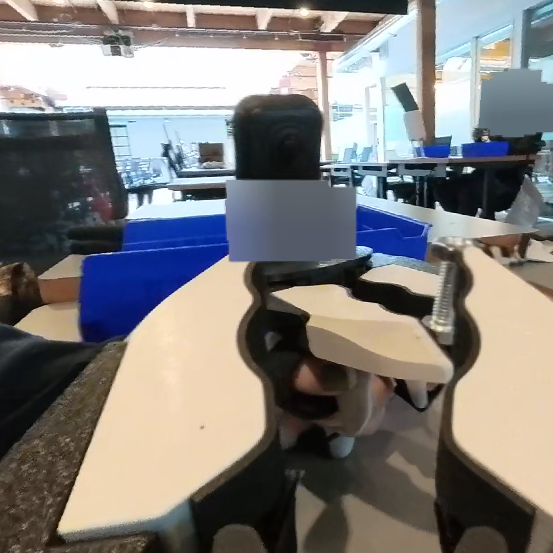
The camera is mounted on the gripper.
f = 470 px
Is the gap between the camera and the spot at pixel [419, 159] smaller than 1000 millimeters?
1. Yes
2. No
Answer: 2
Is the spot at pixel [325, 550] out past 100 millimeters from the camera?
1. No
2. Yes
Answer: 2
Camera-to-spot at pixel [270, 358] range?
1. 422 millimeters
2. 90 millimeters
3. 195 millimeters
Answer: 3
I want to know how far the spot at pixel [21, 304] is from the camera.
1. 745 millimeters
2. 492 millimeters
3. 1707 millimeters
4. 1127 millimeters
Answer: 4
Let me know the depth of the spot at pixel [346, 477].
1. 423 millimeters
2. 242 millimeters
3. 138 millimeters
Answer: 2
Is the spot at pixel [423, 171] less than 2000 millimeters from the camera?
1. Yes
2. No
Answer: 2
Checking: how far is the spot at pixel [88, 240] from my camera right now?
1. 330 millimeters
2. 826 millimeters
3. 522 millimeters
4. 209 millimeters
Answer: 2
